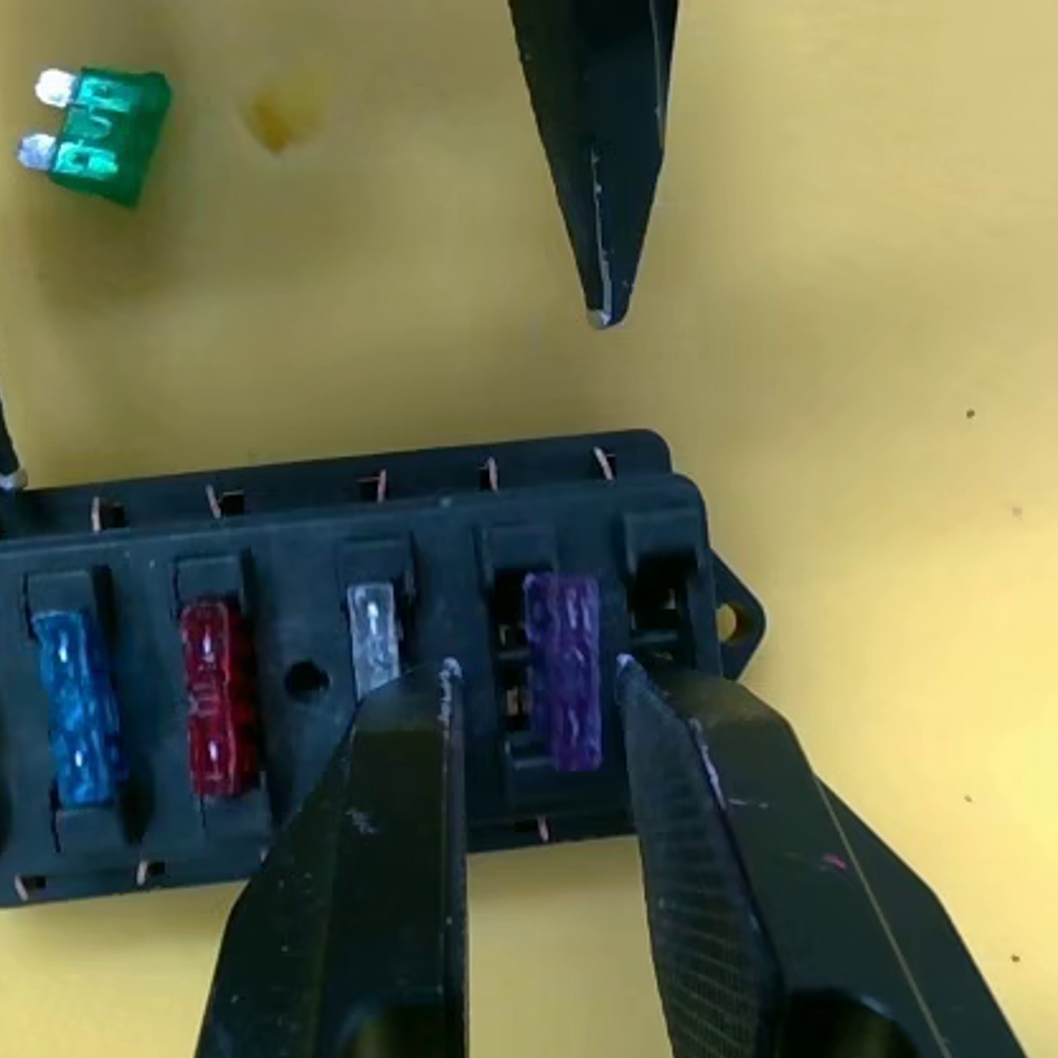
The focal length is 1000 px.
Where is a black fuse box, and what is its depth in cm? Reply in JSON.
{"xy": [308, 666], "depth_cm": 10.8}
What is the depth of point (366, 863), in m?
0.066
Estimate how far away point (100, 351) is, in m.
0.136
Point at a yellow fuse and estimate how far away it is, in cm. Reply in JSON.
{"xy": [287, 110], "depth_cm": 14.1}
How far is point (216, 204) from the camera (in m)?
0.139
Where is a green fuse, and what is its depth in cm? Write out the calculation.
Position in the image: (102, 130)
Edge pixels: (75, 188), (111, 69)
Size in pixels = √((111 − 75)² + (188 − 69)²) = 124 px
Real size ≈ 1.7 cm
Depth = focal length × real size / size in pixels = 1000 × 1.7 / 124 = 13.7 cm
